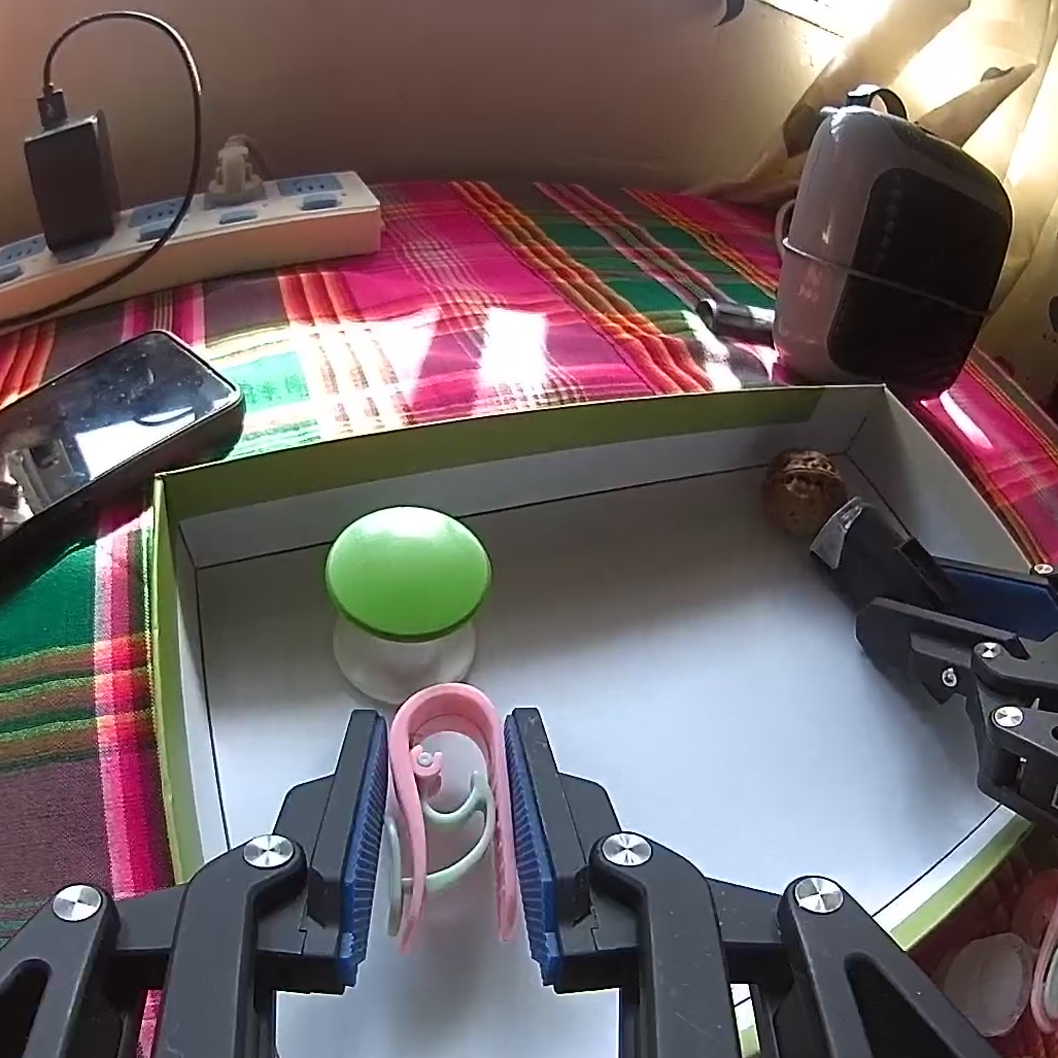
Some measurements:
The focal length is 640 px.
Q1. What gripper opening do I need for the green lid?
A1. About 1.3 inches across.

